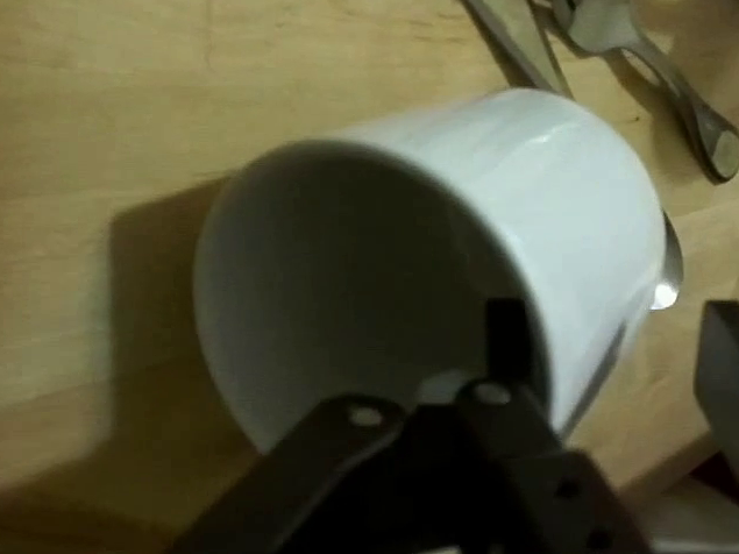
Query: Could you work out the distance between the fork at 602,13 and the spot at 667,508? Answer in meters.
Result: Around 0.358 meters, point to point.
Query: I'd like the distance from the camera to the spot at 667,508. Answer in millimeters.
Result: 515 millimeters, roughly.
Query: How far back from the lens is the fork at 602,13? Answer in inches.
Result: 10.3 inches.
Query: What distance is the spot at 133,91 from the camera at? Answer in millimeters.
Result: The spot at 133,91 sits about 178 millimeters away.
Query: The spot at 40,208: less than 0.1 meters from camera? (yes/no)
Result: No.
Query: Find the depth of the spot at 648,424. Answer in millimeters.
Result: That's 425 millimeters.
